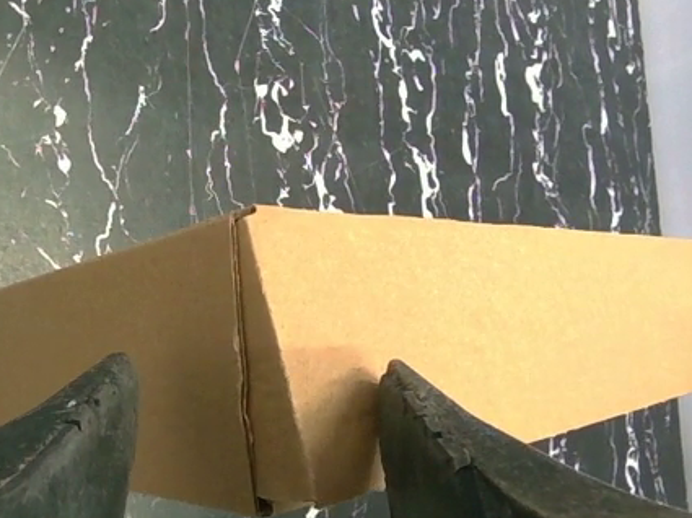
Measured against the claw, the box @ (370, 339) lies right.
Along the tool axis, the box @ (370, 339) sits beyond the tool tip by 0.4 in.
